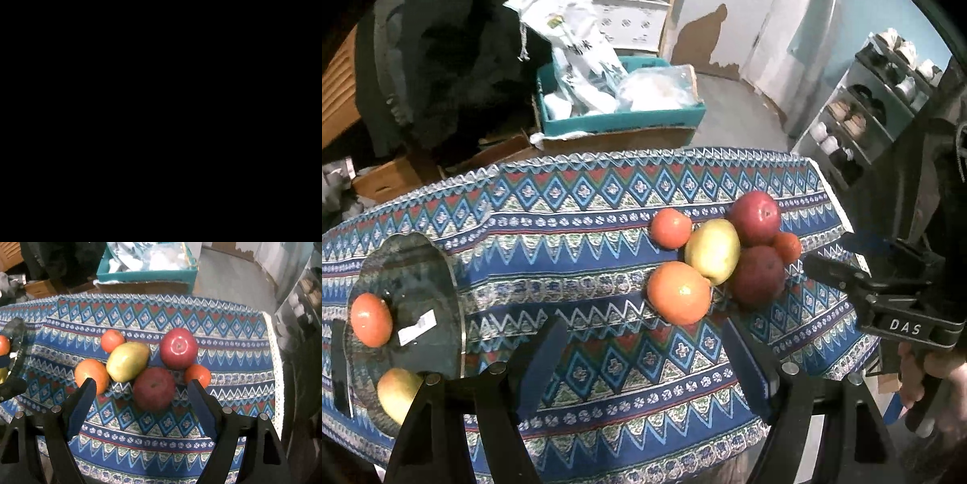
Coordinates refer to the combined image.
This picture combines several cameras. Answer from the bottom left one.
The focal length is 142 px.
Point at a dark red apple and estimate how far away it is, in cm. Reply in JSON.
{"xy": [154, 388], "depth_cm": 19.9}
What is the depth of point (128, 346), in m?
0.229
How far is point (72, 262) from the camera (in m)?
0.549
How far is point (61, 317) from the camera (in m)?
0.318
